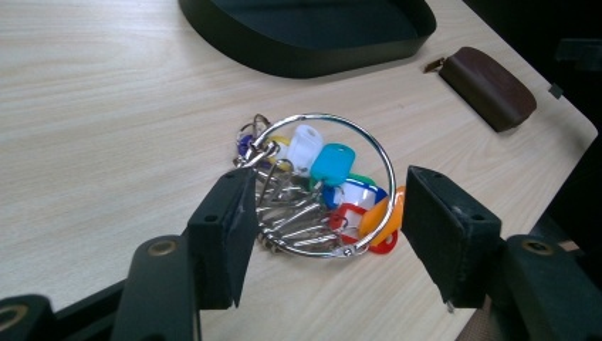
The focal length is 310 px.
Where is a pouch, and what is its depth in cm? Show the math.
Position in the image: (499, 95)
Endpoints: (449, 57), (524, 120)
Apparent size = sqrt((524 - 449)^2 + (120 - 57)^2) = 98 px
Real size: about 10.2 cm
Distance from the camera = focal length * real size / apparent size = 310 * 10.2 / 98 = 32.3 cm
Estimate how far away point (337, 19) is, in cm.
31.9
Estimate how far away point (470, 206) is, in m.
0.08
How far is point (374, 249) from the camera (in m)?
0.18
